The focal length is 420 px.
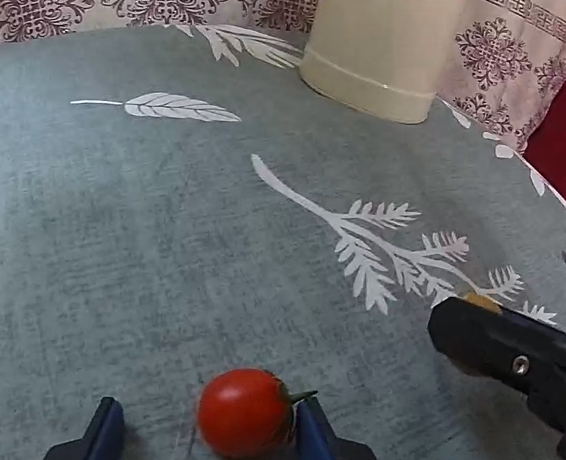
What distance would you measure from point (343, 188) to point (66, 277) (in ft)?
0.48

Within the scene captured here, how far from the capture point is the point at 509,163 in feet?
1.09

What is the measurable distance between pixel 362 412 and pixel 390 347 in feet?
0.10

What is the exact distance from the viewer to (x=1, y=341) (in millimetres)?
116

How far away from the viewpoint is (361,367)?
146 millimetres

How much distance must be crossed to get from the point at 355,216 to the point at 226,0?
1.216 feet

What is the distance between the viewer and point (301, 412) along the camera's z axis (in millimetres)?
109

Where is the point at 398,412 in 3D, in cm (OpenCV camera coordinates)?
(4.4, 6.3, 13.5)

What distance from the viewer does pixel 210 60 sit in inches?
13.54

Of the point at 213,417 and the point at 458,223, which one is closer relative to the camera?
the point at 213,417

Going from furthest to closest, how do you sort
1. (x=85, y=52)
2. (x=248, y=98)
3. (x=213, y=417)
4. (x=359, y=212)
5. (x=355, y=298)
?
(x=85, y=52) → (x=248, y=98) → (x=359, y=212) → (x=355, y=298) → (x=213, y=417)

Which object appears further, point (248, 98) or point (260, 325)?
point (248, 98)

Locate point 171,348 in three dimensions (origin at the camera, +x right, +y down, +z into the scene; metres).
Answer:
(-0.038, 0.040, 0.133)

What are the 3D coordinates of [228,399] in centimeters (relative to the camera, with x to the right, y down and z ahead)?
(-1.4, 4.5, 10.4)

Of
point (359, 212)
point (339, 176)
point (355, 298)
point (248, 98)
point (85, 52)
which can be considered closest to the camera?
point (355, 298)

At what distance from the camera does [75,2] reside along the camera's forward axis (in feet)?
1.26

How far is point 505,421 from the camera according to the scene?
0.14m

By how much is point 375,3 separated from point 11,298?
0.31 m

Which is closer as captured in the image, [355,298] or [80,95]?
[355,298]

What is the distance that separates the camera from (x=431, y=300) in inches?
7.02

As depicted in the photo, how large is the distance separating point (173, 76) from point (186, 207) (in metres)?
0.16

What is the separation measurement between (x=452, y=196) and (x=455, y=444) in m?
0.17

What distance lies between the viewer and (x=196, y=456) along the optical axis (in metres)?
0.11
